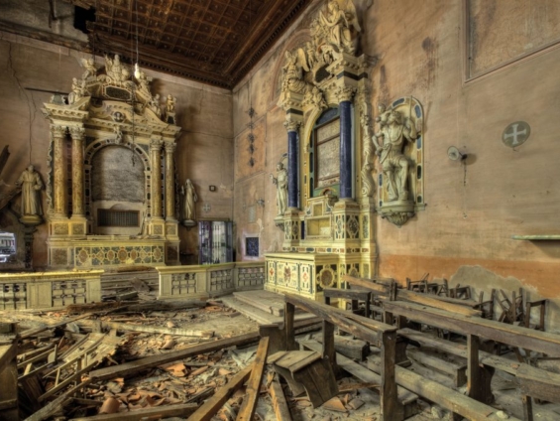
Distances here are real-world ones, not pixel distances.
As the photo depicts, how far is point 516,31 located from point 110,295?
9.01 meters

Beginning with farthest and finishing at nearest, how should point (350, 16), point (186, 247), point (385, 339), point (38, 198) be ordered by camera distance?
point (186, 247), point (38, 198), point (350, 16), point (385, 339)

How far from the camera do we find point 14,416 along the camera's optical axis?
206 cm

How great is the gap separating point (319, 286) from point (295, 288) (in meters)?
0.65

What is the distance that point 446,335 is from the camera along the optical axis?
3816 millimetres

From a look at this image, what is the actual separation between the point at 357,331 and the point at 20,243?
10988mm

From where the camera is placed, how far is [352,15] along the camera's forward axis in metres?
6.58

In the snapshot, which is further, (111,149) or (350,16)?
(111,149)

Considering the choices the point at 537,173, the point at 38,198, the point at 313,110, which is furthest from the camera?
the point at 38,198

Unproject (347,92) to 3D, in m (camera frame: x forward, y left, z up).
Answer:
(6.52, -1.43, 2.51)

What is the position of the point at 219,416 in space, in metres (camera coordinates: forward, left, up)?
(2.52, 0.51, -1.73)

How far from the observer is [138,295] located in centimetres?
709

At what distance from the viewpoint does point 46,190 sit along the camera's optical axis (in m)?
9.64

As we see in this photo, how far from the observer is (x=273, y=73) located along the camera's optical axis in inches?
400

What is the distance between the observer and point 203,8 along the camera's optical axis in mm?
9439

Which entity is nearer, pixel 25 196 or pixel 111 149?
pixel 25 196

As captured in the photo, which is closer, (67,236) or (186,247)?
(67,236)

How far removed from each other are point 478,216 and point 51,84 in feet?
42.0

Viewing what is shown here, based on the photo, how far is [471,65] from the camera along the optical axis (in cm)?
464

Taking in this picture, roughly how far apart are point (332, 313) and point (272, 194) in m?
7.36

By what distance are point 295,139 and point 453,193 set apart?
451cm

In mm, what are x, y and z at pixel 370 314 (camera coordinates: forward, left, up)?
(4209, -1231, -1421)

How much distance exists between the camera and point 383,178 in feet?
19.2
